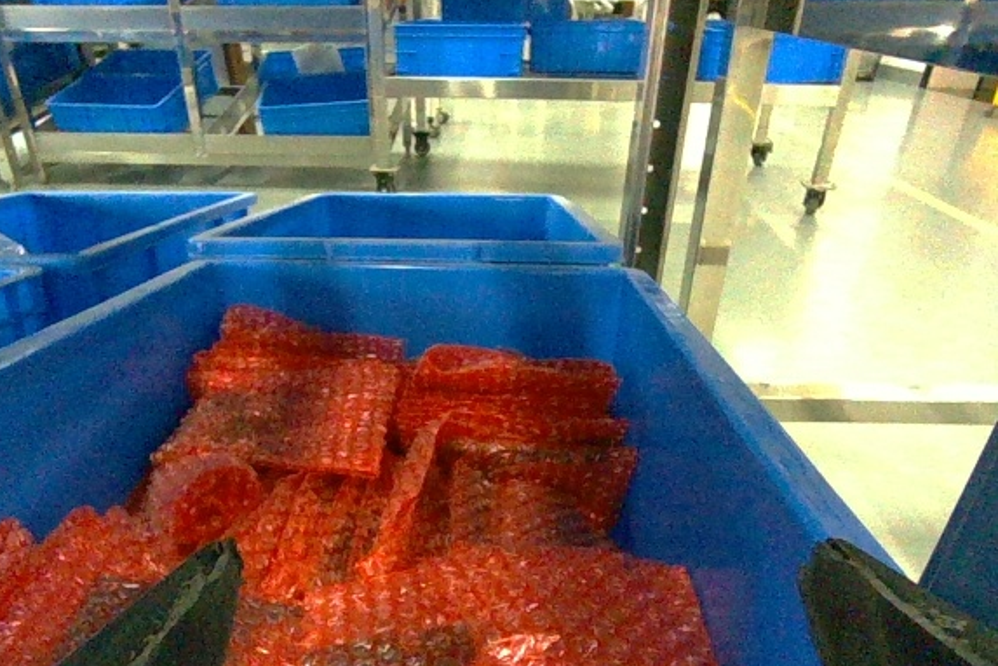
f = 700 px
Operator: How far must the jaws travel forward to reach the level of the blue bin seen at (728, 501) (metres)? Roughly is fine.
Robot: Close to 0.14 m.
Operator: Is the gripper to the left of the blue bin seen at (728, 501) in the image? (yes/no)
Robot: yes
